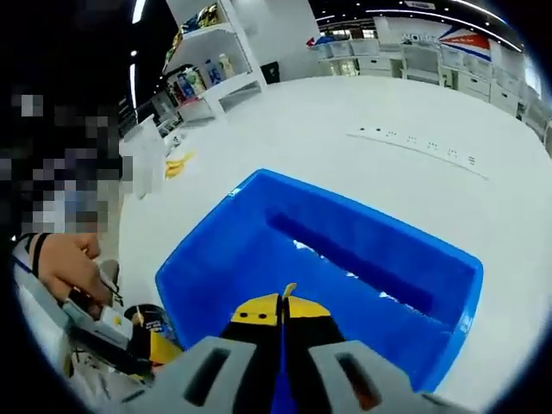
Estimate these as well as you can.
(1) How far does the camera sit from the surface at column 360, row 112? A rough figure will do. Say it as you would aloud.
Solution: Thirty-seven centimetres
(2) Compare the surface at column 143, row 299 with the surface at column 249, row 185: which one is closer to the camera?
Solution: The surface at column 249, row 185
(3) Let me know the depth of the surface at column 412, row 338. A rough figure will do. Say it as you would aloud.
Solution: Nine centimetres
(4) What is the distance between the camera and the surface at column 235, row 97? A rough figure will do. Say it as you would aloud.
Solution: One hundred nine centimetres
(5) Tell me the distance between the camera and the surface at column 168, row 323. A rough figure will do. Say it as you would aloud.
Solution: Fourteen centimetres
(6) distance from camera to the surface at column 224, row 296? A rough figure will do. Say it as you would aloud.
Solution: Eighteen centimetres
